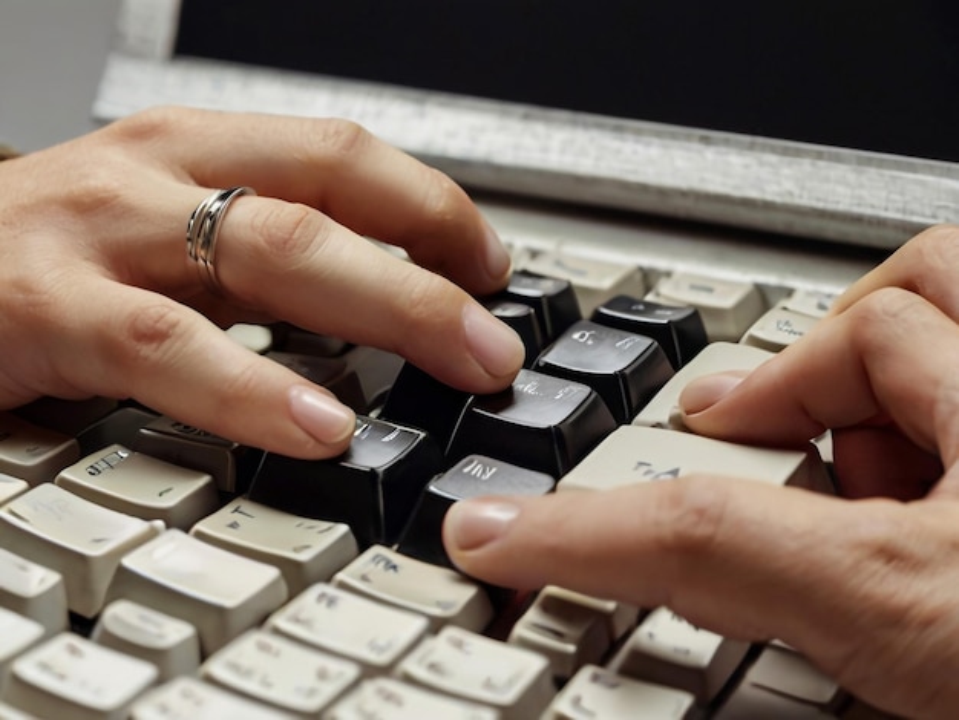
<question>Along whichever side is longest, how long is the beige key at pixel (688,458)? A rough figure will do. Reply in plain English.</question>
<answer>In real life, the beige key at pixel (688,458) is about 33 mm long.</answer>
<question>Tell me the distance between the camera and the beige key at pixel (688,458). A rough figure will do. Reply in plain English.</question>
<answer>In camera coordinates, the beige key at pixel (688,458) has a depth of 275 mm.</answer>
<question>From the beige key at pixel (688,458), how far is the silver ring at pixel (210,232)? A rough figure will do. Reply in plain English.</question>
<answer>The beige key at pixel (688,458) and the silver ring at pixel (210,232) sit about 84 mm from each other.</answer>
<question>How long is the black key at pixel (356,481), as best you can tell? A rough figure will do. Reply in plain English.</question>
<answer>The real-world length of the black key at pixel (356,481) comes to approximately 27 mm.</answer>
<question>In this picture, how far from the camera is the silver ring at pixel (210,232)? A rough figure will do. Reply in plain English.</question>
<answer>In this image, the depth of the silver ring at pixel (210,232) is roughly 310 mm.</answer>
